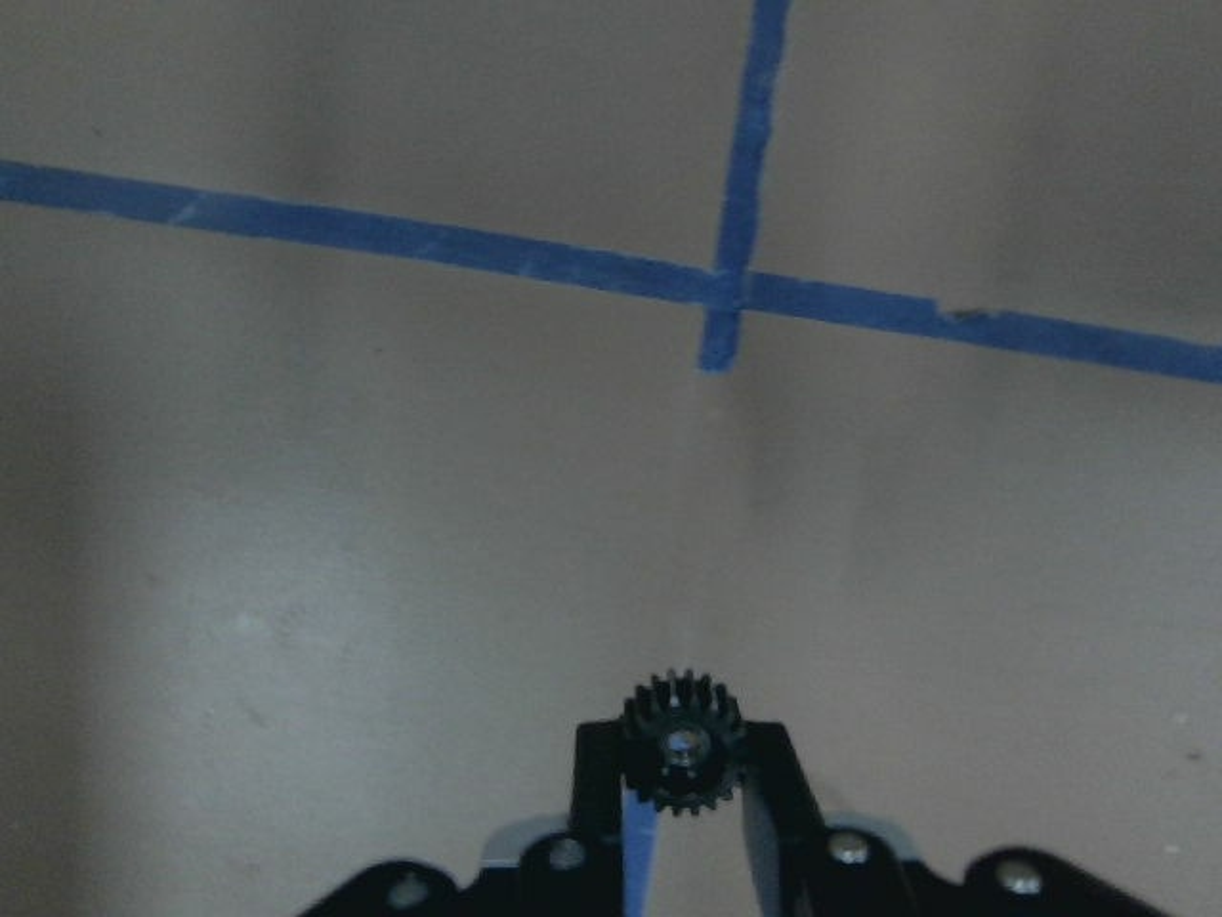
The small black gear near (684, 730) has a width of 2.0 centimetres.
